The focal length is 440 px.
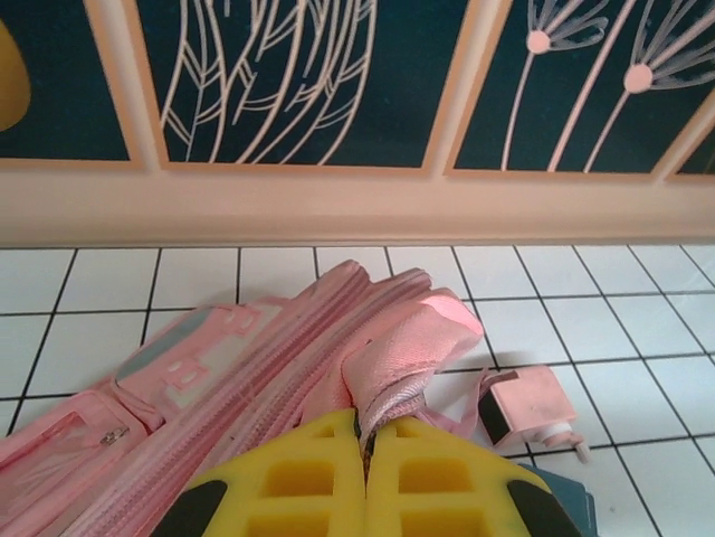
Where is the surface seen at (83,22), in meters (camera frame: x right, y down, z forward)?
(-0.245, -0.223, 0.393)

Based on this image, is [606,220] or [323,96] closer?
[323,96]

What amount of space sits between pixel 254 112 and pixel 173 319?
0.817ft

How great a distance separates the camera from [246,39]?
0.424 metres

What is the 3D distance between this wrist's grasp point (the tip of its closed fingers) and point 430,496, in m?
0.034

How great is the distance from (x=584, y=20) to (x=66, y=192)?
2.000 feet

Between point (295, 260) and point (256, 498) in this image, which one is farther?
point (295, 260)

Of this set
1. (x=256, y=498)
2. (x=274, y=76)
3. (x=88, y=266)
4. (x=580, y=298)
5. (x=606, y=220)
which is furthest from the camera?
(x=606, y=220)

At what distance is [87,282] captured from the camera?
522 millimetres

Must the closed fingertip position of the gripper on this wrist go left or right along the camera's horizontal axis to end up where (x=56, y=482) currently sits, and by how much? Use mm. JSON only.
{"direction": "left", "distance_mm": 251}

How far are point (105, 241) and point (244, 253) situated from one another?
0.595 ft

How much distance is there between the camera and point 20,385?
43.2cm

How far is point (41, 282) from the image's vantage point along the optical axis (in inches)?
20.23

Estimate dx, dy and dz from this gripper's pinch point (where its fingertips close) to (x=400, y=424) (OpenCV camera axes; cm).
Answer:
(0.7, -0.5, -1.1)

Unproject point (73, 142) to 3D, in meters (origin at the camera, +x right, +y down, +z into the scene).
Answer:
(-0.307, -0.140, 0.476)

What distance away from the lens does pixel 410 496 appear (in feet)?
0.199

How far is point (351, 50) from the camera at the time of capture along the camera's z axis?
1.464 ft

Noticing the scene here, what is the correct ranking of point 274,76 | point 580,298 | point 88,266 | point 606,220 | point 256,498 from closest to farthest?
point 256,498
point 274,76
point 88,266
point 580,298
point 606,220

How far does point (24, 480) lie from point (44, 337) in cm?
15.6

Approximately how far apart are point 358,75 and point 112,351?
1.291ft

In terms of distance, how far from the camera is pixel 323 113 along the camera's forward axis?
494 millimetres

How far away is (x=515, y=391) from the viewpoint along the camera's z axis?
441 millimetres

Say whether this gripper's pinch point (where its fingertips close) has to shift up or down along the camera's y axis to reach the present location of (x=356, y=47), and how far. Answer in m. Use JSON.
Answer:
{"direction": "up", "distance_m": 0.260}

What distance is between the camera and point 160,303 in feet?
1.693

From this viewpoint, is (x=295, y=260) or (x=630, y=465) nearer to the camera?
(x=630, y=465)

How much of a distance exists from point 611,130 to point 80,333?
2.250ft

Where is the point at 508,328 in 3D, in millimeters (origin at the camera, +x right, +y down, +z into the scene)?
(195, 73, 560)
